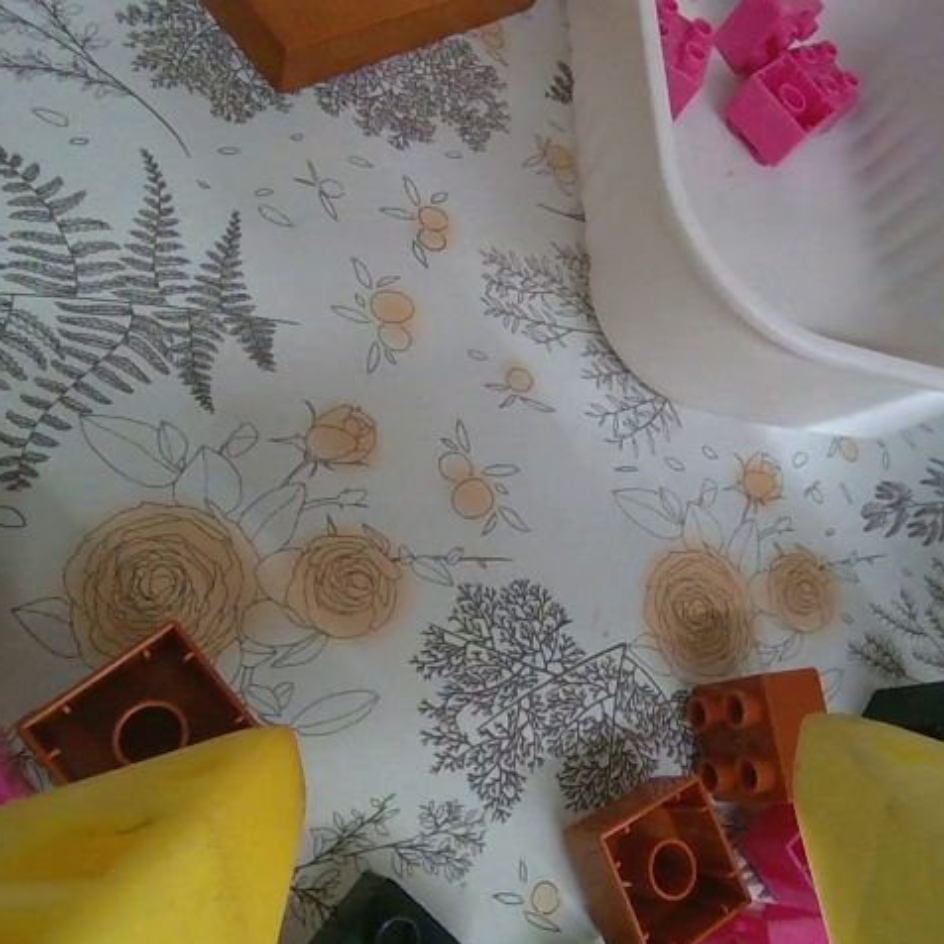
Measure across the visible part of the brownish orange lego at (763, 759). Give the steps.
Real size ≈ 3.0 cm
Endpoints: (751, 678), (771, 803)
Size in pixels = √((771 − 751)² + (803 − 678)²) = 127 px
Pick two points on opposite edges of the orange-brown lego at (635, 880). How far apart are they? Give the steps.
Real size ≈ 3.6 cm
Endpoints: (587, 902), (724, 840)
Size in pixels = √((724 − 587)² + (902 − 840)²) = 150 px
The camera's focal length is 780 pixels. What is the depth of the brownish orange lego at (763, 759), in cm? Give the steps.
Distance = focal length × real size / size in pixels = 780 × 3.0 / 127 = 18.4 cm
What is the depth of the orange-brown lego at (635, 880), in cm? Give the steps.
Distance = focal length × real size / size in pixels = 780 × 3.6 / 150 = 18.7 cm
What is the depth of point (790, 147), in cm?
30.2
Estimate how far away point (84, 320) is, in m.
0.187
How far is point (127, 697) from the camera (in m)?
0.151
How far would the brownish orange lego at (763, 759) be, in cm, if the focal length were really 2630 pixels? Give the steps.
Distance = focal length × real size / size in pixels = 2630 × 3.0 / 127 = 62.1 cm
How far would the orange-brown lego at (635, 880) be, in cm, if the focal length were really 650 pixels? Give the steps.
Distance = focal length × real size / size in pixels = 650 × 3.6 / 150 = 15.6 cm
